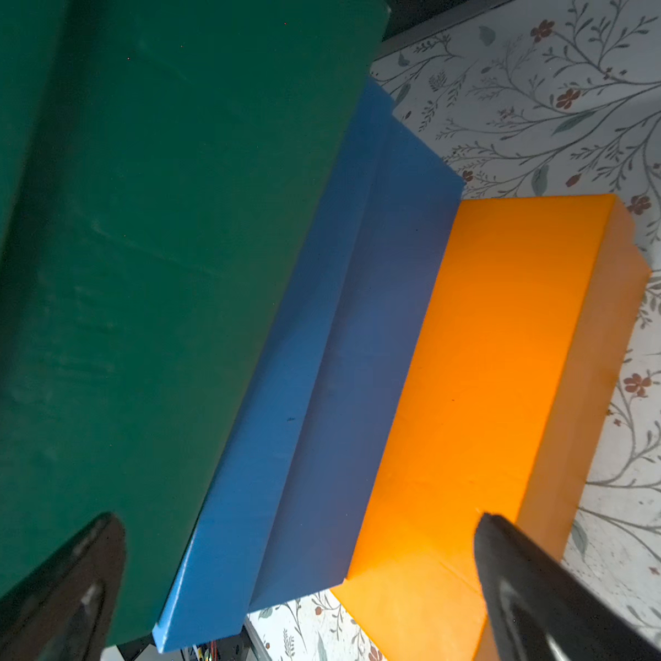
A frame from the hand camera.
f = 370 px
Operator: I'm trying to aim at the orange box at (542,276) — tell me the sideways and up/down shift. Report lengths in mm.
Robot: 116 millimetres right / 26 millimetres up
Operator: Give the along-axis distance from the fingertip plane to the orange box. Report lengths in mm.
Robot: about 112 millimetres
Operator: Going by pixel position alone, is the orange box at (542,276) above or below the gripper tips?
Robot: above
